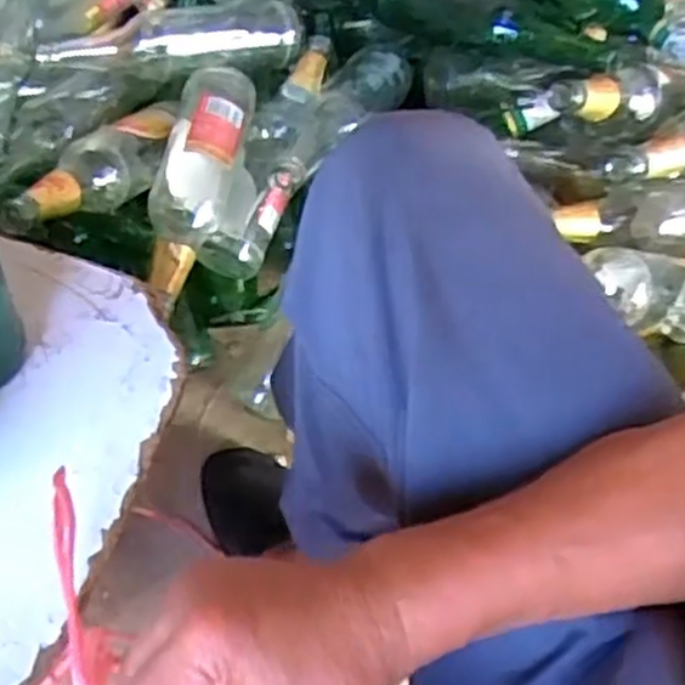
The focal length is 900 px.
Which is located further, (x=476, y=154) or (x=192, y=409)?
(x=192, y=409)

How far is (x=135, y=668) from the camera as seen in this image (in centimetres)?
38.7

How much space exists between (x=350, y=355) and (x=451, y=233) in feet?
0.266

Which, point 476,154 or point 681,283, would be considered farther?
point 681,283

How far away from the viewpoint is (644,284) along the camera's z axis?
762 mm

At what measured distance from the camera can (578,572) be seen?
1.285 ft

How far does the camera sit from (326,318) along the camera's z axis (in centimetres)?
48.5

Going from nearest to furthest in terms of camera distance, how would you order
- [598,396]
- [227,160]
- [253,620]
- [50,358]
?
[253,620] < [598,396] < [50,358] < [227,160]

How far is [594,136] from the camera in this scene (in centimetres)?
87.0

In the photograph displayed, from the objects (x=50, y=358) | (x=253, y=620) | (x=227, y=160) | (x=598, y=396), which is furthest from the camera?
(x=227, y=160)

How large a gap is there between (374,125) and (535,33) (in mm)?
446

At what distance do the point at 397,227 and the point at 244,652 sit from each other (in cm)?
21.0

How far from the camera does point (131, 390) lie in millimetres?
573

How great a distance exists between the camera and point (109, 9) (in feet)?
2.827

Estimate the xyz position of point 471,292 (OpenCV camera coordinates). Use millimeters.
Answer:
(61, -25, 449)

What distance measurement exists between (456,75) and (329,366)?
49.8 centimetres

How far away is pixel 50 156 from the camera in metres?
0.778

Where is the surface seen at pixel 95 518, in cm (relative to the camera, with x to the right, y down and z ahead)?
(-14.7, 10.4, 52.7)

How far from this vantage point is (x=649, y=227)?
834 mm

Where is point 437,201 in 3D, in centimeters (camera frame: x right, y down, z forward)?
(4.6, -7.2, 45.7)

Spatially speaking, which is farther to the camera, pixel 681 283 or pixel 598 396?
pixel 681 283

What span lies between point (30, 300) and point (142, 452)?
0.137m
